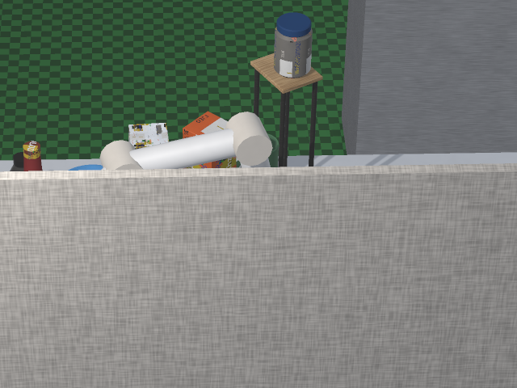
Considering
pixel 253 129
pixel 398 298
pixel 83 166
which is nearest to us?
pixel 398 298

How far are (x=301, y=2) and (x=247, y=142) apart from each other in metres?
2.259

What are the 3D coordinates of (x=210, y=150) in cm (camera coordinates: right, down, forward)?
(-8.0, -7.2, 335.2)

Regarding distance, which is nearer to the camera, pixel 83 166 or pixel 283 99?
pixel 283 99

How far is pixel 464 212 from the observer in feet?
9.929

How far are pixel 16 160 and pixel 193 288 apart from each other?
651 millimetres

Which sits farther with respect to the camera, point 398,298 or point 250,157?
point 250,157

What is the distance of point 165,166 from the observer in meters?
3.370

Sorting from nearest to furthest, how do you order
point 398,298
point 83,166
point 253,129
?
1. point 398,298
2. point 253,129
3. point 83,166

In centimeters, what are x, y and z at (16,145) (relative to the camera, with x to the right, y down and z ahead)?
(-60.2, -12.2, 499.7)

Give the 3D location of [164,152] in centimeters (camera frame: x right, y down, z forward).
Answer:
(-15.8, -7.0, 336.5)

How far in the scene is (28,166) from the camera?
136.59 inches

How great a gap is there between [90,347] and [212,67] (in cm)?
220.7

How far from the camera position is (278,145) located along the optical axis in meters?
3.714

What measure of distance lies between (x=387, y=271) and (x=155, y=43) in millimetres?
2380

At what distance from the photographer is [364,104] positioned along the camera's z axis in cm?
469.3

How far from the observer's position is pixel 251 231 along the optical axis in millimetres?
3027

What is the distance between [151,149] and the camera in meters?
3.375

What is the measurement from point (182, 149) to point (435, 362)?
1.819 feet

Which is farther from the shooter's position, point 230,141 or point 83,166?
point 83,166

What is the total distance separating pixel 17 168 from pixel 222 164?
1.214 ft

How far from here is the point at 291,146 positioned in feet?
16.461

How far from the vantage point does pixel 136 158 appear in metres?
3.372
